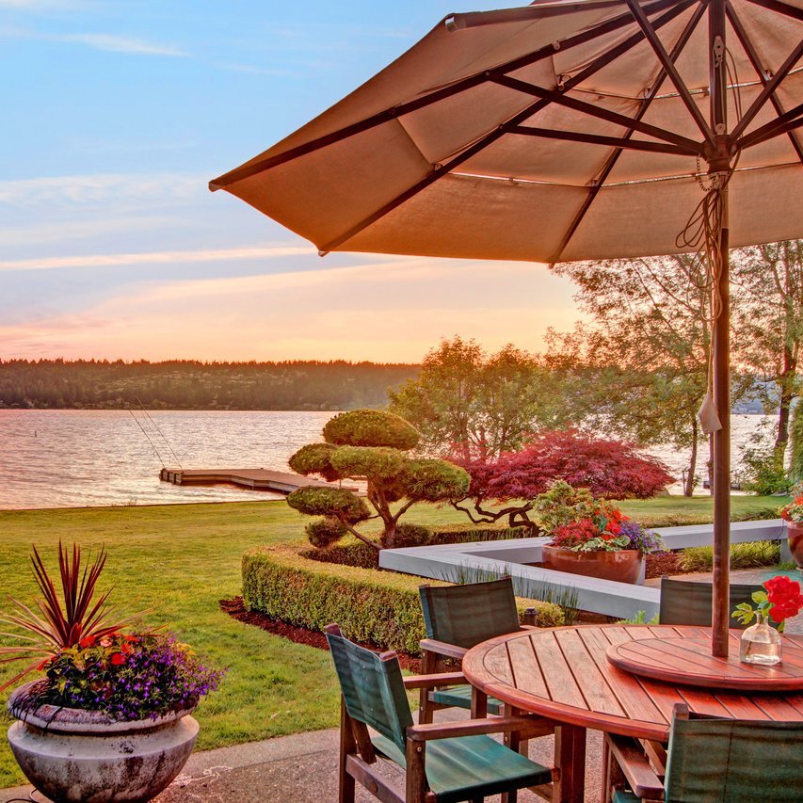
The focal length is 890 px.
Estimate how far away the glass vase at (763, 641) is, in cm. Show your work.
Endpoints: (760, 615), (760, 665)
True size ≈ 15.3 cm
Size in the image = 665 - 615 = 50 px
Depth = focal length * true size / size in the image = 890 * 15.3 / 50 = 272.3 cm
